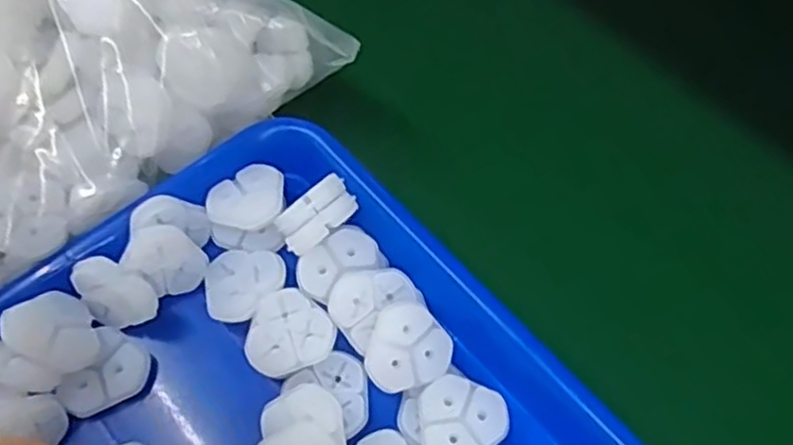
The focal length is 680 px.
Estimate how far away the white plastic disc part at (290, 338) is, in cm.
29.7
